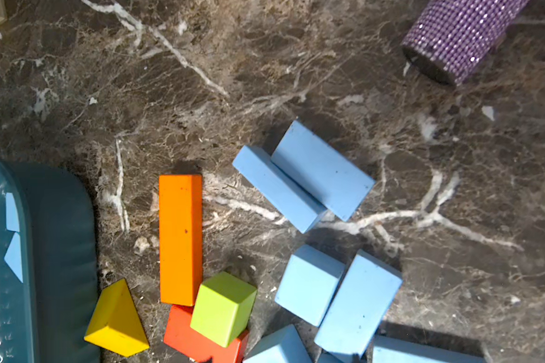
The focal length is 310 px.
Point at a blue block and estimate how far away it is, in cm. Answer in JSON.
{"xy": [311, 162], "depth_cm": 19.0}
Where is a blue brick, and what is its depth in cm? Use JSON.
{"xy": [314, 272], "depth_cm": 17.8}
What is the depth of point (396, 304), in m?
0.192
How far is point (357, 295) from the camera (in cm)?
18.5
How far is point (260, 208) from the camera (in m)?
0.219
